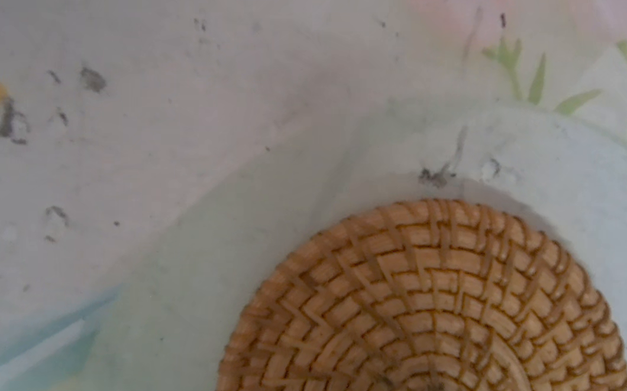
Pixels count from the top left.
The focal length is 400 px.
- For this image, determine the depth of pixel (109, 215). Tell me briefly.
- Roughly 101mm from the viewpoint.
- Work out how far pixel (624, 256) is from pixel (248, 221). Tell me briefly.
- approx 99mm
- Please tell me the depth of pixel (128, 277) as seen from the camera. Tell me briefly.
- Looks like 101mm.
